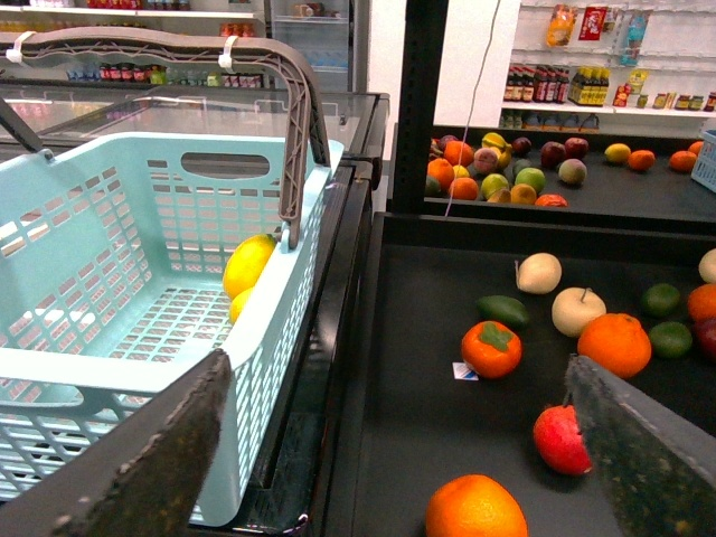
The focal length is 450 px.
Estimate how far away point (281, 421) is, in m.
0.40
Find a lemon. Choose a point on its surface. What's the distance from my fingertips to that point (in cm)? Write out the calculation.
Where the fingertips would meet: at (396, 367), depth ≈ 10.2 cm
Lemon: at (248, 263), depth ≈ 49.7 cm
Ahead = object depth − fingertip depth = 49.7 − 10.2 = 39.5 cm
Right of the fingertips ≈ -12.9 cm
Down from the fingertips ≈ -3.3 cm
Straight-line distance = √(ahead² + right² + down²) = √(39.5² + (-12.9)² + (-3.3)²) = 41.7 cm
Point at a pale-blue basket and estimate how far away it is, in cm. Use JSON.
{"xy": [113, 224], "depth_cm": 49.5}
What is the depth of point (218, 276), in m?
0.58
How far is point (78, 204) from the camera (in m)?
0.45
